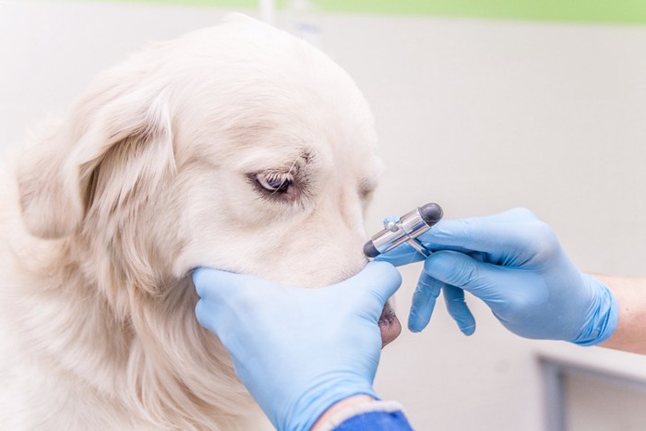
Operator: What depth does the camera see the medical instrument at (405, 231) at?
A) 127.9 cm
B) 67.4 cm
Robot: B
Operator: Let me check the distance from the medical instrument at (405, 231) to the spot at pixel (200, 125).
A) 17.6 cm
B) 32.6 cm
Robot: A
Operator: Find the depth of the spot at pixel (321, 98).
A) 99.6 cm
B) 69.3 cm
C) 143.1 cm
Robot: B
Operator: Depth reading at the spot at pixel (344, 317)?
A) 557.6 cm
B) 65.5 cm
C) 133.8 cm
D) 273.1 cm
Robot: B
Operator: Where along the depth axis is the spot at pixel (264, 335), counting from the camera?
A) 250.1 cm
B) 128.6 cm
C) 66.1 cm
Robot: C
Operator: The spot at pixel (200, 125) — depth?
A) 41.1 cm
B) 118.7 cm
C) 69.8 cm
D) 201.7 cm
Robot: C
